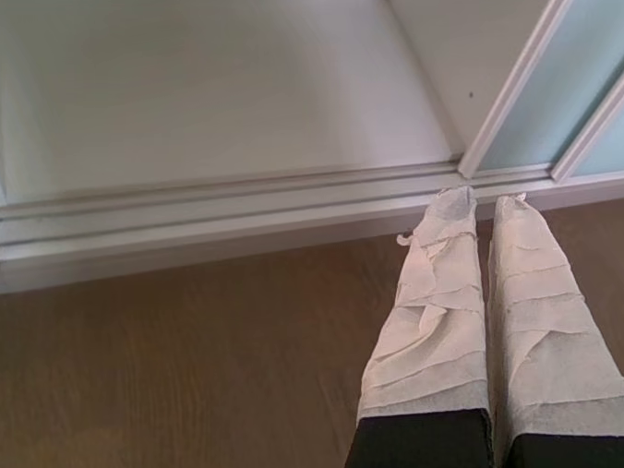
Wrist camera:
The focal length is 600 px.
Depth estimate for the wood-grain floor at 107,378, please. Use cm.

82.5 centimetres

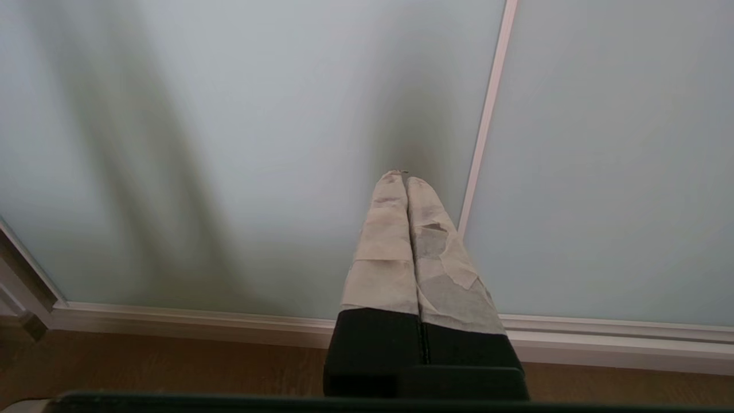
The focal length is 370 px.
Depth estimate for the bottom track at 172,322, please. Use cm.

76.6 centimetres

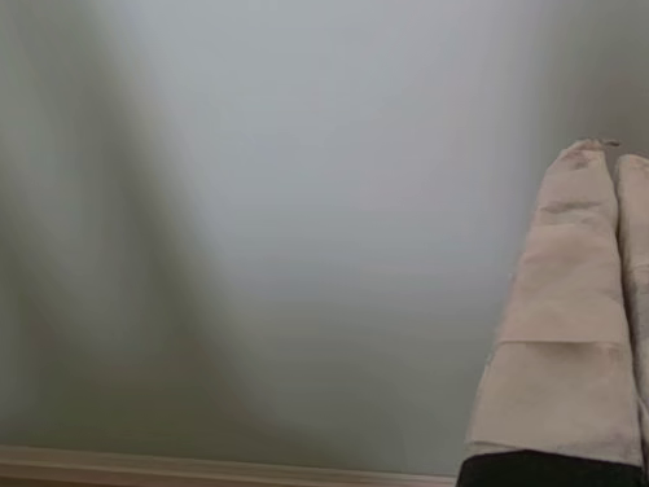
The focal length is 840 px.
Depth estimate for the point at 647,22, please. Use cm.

43.6 centimetres

